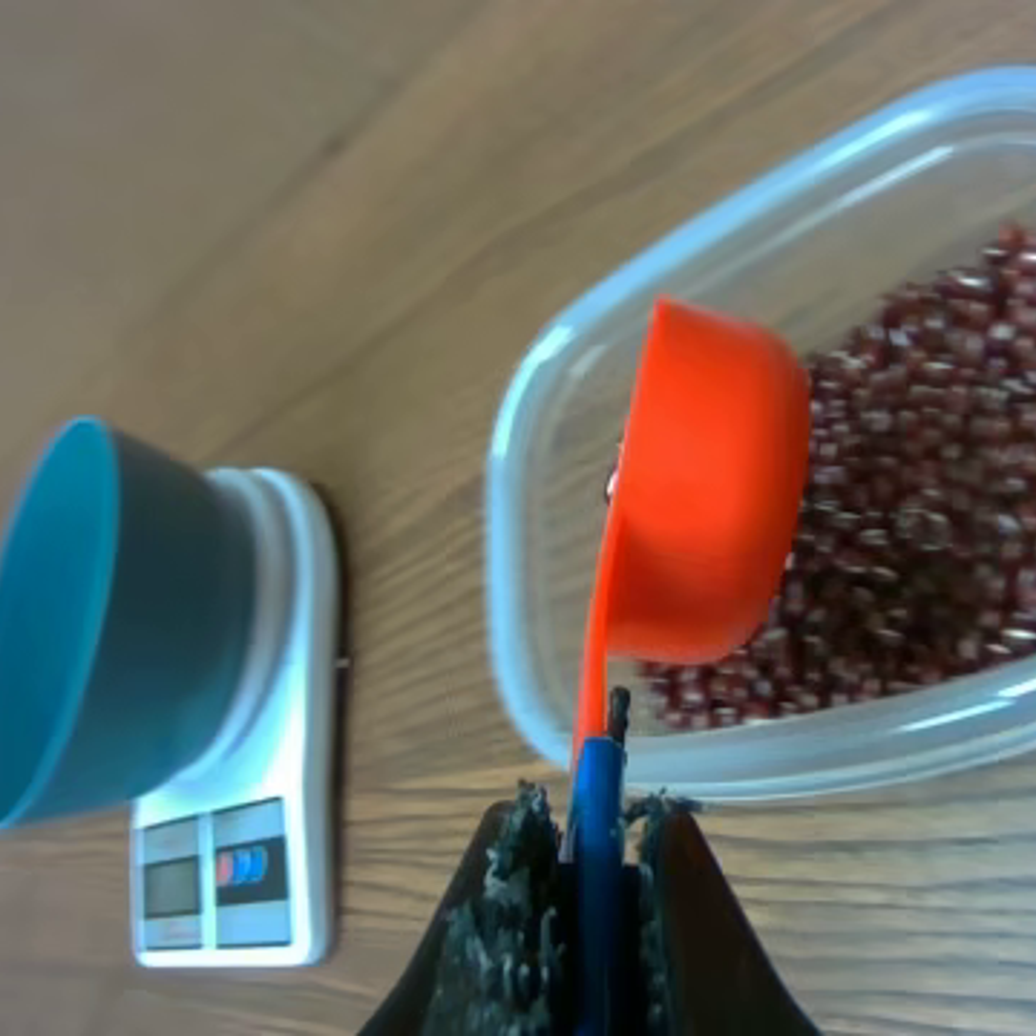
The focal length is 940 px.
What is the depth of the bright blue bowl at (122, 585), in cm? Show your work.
Actual size ≈ 14.0 cm
Edges: (76, 813), (152, 450)
Size in the image = √((152 − 76)² + (813 − 450)²) = 371 px
Depth = focal length × actual size ÷ size in the image = 940 × 14.0 ÷ 371 = 35.5 cm
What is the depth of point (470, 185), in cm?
42.9
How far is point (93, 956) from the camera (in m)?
0.504
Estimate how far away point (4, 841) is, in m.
0.647
